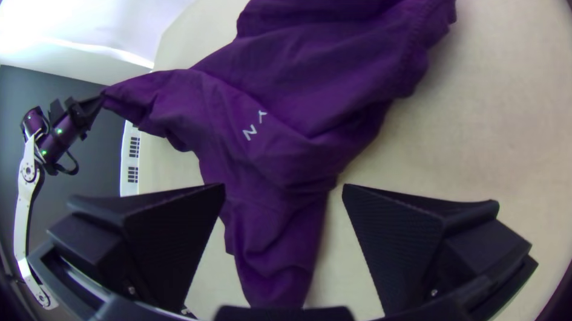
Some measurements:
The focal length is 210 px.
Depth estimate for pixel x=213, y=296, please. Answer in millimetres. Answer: 283
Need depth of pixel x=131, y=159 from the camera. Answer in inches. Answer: 32.3
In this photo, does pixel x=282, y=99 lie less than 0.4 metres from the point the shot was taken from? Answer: yes
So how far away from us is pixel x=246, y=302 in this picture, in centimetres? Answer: 23.1
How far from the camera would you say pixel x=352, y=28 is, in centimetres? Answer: 13.8
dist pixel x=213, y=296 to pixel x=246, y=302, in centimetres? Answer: 9.4
